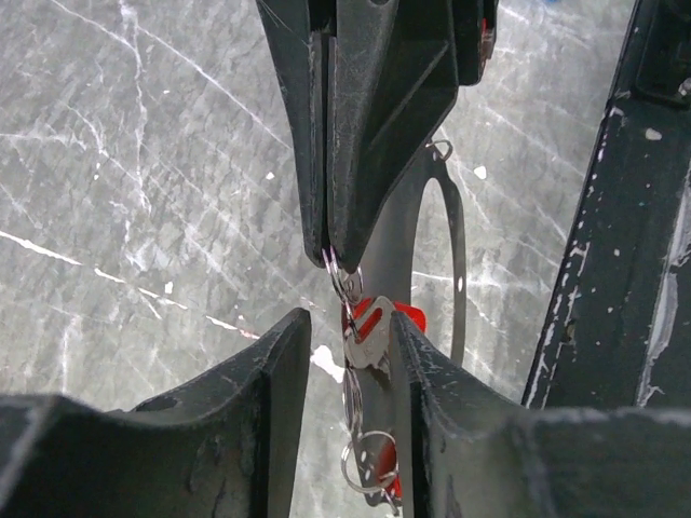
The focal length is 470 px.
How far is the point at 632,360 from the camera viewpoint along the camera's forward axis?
283mm

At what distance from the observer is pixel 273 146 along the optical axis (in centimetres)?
37.4

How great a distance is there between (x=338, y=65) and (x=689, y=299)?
0.29 metres

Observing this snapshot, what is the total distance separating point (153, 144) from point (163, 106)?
37 mm

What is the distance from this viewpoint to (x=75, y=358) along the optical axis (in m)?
0.34

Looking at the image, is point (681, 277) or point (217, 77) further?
point (217, 77)

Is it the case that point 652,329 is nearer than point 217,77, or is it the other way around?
point 652,329

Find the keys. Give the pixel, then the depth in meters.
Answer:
(376, 329), 0.155 meters

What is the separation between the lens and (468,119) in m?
0.36

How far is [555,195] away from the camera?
329mm

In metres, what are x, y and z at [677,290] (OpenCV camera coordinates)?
(0.217, 0.021, 0.291)

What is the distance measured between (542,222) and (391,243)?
0.621ft

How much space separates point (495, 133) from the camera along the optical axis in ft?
1.16

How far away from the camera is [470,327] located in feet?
1.00

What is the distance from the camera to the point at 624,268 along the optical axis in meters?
0.30

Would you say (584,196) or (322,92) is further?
(584,196)

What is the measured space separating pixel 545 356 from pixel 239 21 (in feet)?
1.25

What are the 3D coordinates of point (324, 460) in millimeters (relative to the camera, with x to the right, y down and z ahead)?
(-13, 126, 291)

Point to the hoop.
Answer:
[459,248]
